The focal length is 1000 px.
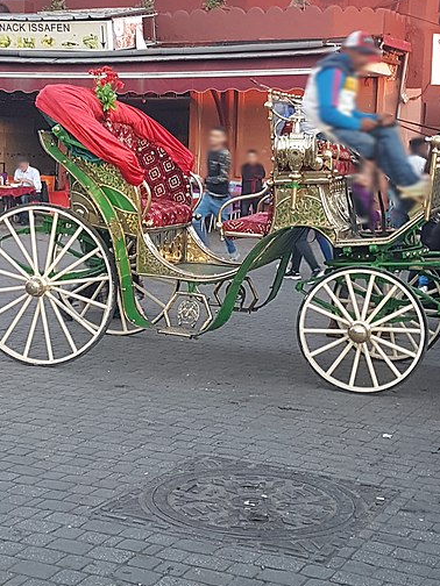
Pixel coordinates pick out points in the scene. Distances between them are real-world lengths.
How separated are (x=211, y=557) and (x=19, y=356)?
13.2 ft

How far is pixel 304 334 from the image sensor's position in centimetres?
769

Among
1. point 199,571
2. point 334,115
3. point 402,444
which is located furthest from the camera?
point 402,444

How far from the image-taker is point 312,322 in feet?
30.0

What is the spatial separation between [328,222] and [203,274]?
125cm

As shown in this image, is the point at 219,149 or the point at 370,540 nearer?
the point at 370,540

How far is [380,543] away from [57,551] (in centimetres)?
156

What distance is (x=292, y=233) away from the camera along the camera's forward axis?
25.7ft

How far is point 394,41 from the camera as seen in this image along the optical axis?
1657 centimetres

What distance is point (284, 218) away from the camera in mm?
7530

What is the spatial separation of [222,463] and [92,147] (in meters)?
3.01

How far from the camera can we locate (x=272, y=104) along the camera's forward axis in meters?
7.09

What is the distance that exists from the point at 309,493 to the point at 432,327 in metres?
4.43

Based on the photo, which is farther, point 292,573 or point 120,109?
point 120,109

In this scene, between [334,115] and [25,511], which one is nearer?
[334,115]

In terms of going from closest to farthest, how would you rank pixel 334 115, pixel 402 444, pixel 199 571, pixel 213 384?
1. pixel 334 115
2. pixel 199 571
3. pixel 402 444
4. pixel 213 384

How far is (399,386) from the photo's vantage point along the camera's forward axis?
25.9ft

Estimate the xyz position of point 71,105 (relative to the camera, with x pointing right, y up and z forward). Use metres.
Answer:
(-1.18, 1.49, 7.96)

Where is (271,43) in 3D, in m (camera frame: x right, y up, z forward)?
(0.82, 3.96, 15.96)

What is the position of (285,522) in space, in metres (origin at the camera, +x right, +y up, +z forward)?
(0.34, -1.17, 5.13)

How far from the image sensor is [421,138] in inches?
201

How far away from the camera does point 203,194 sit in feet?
33.0

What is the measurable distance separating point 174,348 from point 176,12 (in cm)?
1162
